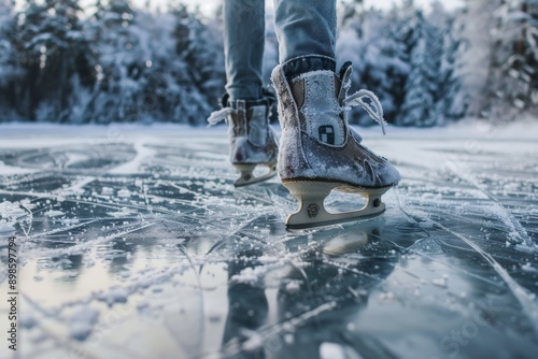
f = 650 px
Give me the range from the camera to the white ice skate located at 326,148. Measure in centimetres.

104.9

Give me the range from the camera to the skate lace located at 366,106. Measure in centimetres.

117.9

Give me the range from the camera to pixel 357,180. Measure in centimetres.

107.1

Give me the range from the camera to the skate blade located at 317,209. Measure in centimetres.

104.9

